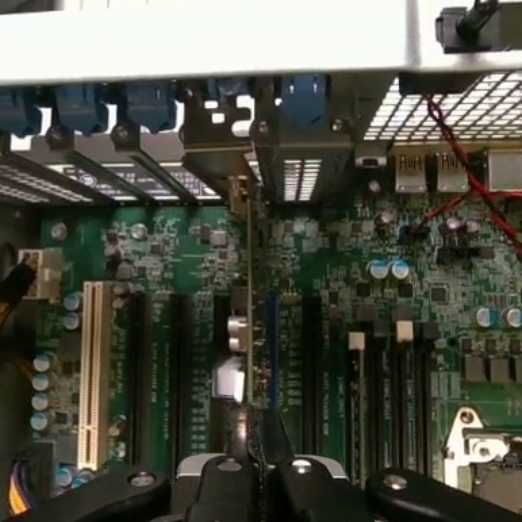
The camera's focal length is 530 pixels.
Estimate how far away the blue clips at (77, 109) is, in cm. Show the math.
True size ~ 1.3 cm
Opposite edges: (56, 112), (106, 107)
Size in the image = sqrt((106 - 56)**2 + (112 - 107)**2) = 50 px
Distance from the camera = focal length * true size / size in the image = 530 * 1.3 / 50 = 13.8 cm
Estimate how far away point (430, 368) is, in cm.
23.3
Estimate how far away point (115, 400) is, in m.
0.256
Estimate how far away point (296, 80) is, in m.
0.135
